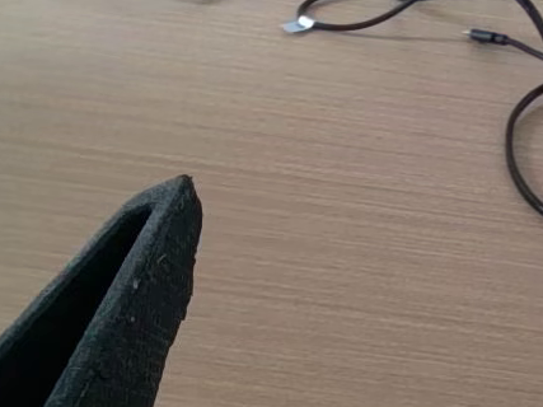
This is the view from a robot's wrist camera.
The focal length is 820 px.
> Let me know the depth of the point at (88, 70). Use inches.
It's roughly 16.3 inches from the lens.
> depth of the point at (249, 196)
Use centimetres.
Close to 33.6 centimetres.
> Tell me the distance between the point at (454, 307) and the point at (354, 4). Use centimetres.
Around 23.8 centimetres.
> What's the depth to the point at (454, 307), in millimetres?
That's 283 millimetres.
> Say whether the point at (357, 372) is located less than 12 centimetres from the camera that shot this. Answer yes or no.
no
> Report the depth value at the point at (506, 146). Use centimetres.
35.2 centimetres, roughly.
